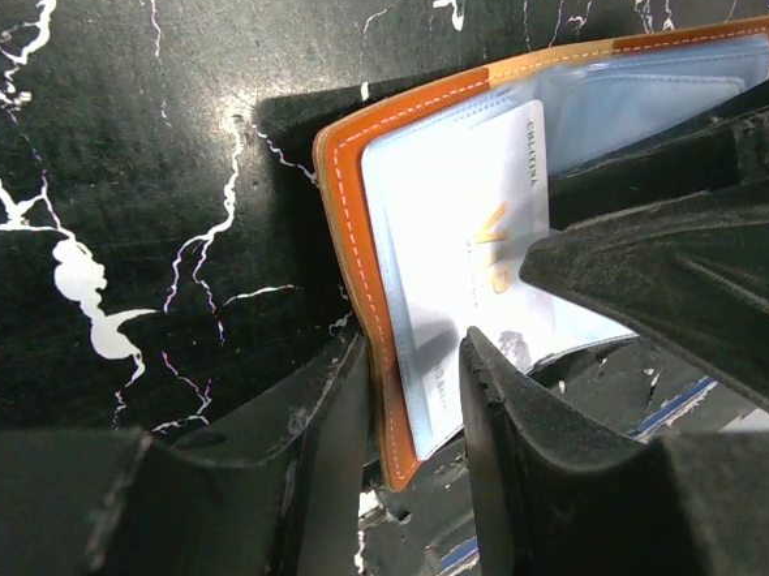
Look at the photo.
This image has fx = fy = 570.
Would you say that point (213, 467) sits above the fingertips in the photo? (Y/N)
N
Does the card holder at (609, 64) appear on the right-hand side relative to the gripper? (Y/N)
Y
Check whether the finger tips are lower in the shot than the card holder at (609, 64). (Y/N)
Y
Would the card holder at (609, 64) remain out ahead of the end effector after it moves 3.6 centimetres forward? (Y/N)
Y
